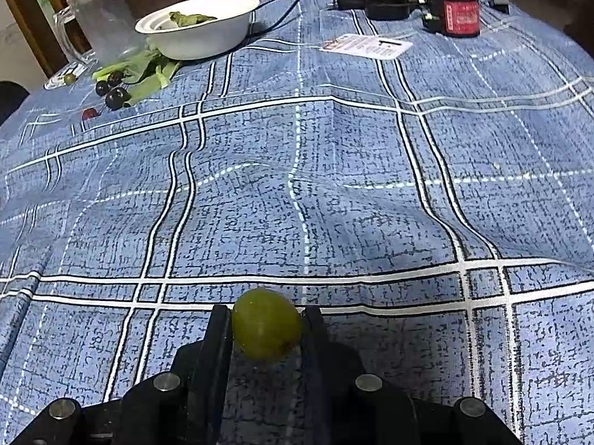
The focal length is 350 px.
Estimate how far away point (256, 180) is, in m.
0.185
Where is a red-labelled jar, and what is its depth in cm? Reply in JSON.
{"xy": [459, 14], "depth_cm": 26.4}
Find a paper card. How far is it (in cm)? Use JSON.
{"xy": [365, 46], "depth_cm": 30.2}
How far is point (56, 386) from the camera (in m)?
0.144
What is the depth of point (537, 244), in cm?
12.3
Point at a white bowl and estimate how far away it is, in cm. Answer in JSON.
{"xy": [202, 25], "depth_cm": 31.4}
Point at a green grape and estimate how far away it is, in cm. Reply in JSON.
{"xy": [265, 331], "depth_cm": 11.0}
